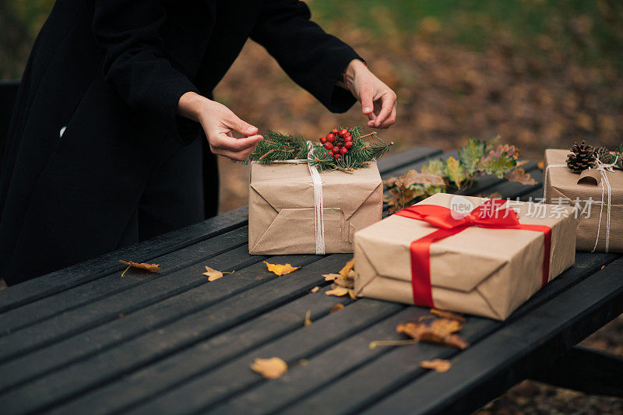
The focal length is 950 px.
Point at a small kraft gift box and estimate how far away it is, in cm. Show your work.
Location: (465, 254)
Endpoints: (356, 263), (574, 243)
Size in pixels = √((574 - 356)² + (263 - 243)²) = 219 px
Actual size ≈ 32.0 cm
Depth = focal length · actual size / size in pixels = 950 · 32.0 / 219 = 138.8 cm
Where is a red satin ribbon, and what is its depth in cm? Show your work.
Location: (453, 228)
Endpoints: (411, 251), (548, 226)
Size in pixels = √((548 - 411)² + (251 - 226)²) = 139 px
Actual size ≈ 20.8 cm
Depth = focal length · actual size / size in pixels = 950 · 20.8 / 139 = 142.2 cm
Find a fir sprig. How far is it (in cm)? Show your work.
Location: (318, 152)
Endpoints: (255, 151), (387, 151)
Size in pixels = 387 - 255 = 132 px
Actual size ≈ 22.9 cm
Depth = focal length · actual size / size in pixels = 950 · 22.9 / 132 = 164.8 cm
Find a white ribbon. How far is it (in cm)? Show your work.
Location: (316, 198)
Endpoints: (307, 142), (324, 254)
Size in pixels = √((324 - 307)² + (254 - 142)²) = 113 px
Actual size ≈ 18.6 cm
Depth = focal length · actual size / size in pixels = 950 · 18.6 / 113 = 156.4 cm
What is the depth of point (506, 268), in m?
1.32
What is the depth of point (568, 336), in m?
1.36
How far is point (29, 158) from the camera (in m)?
1.71
